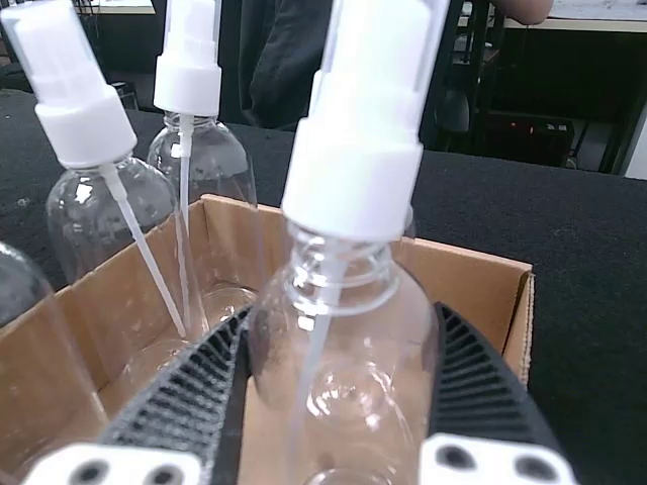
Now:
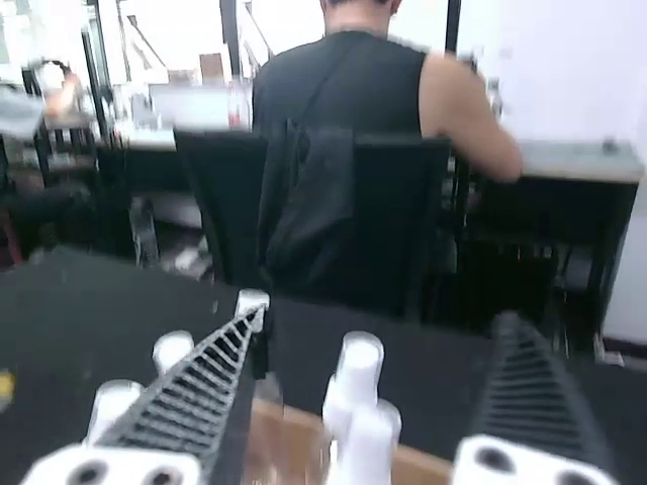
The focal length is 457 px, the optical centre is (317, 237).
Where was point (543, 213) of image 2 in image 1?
[564, 79]
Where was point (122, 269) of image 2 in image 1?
hidden
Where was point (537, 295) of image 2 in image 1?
hidden
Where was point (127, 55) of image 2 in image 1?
out of view
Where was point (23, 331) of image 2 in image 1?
out of view
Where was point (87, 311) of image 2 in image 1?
[29, 145]
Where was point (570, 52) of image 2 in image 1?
out of view
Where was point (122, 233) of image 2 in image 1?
hidden
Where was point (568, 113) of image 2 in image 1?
out of view
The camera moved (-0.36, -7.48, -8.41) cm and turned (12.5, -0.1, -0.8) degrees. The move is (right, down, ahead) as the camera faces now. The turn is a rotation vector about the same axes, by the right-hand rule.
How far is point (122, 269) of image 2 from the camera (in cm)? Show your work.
In image 1: hidden, so can't triangulate
Depth ~ 59.1 cm
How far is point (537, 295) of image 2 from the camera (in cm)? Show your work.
In image 1: hidden, so can't triangulate
Depth ~ 158.5 cm
